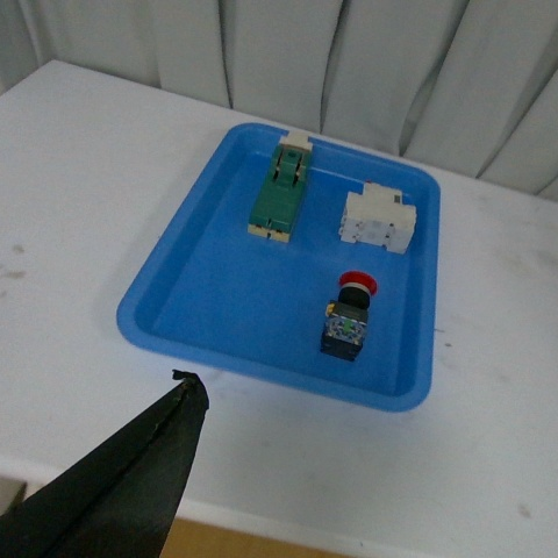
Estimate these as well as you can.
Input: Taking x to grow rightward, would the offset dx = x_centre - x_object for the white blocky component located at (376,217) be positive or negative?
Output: negative
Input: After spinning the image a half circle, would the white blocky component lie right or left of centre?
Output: left
